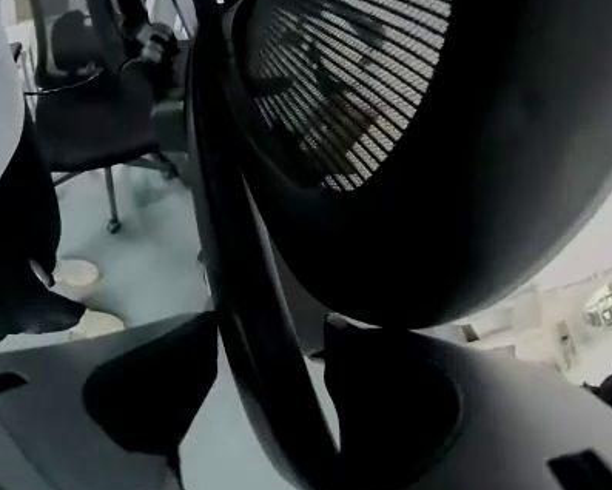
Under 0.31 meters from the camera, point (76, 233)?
no

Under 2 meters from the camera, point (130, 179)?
yes

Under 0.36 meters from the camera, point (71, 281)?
no

